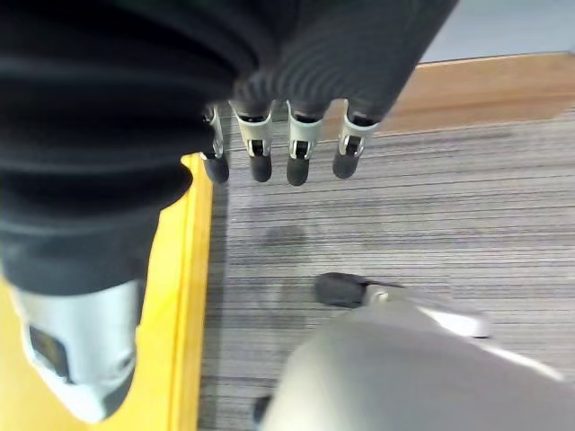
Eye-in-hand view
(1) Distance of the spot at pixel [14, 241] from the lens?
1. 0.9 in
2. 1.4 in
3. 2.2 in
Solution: 3.
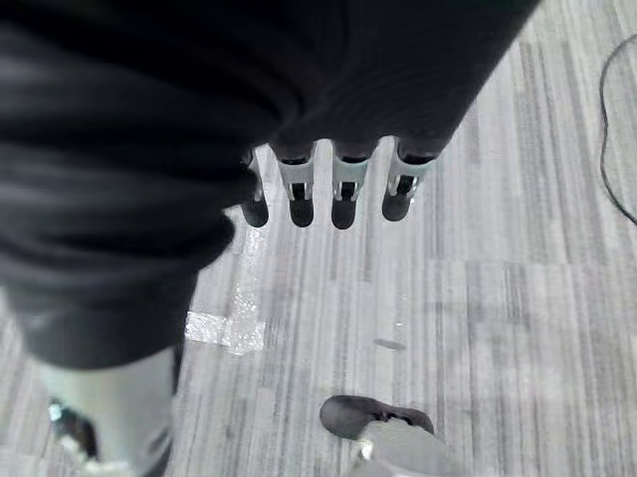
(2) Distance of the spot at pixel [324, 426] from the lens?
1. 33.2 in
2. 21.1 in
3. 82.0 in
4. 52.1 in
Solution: 2.
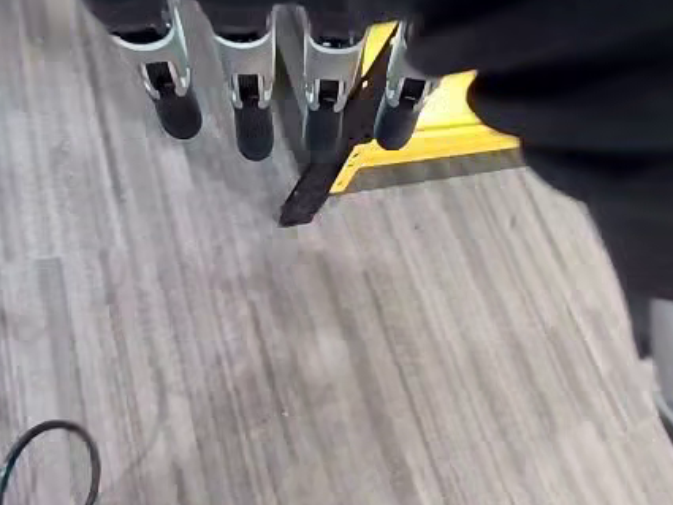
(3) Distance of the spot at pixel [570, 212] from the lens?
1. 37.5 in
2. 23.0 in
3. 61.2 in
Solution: 1.
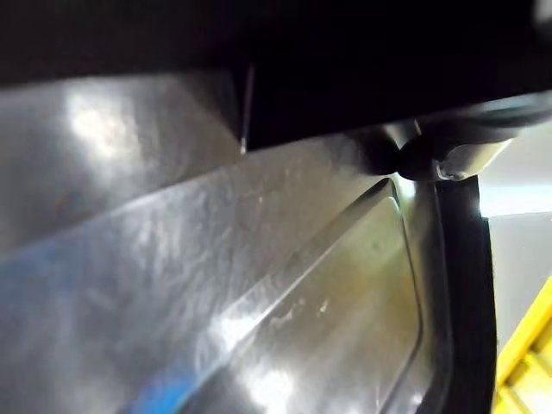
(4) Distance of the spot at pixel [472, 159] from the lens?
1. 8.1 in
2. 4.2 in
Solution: 2.
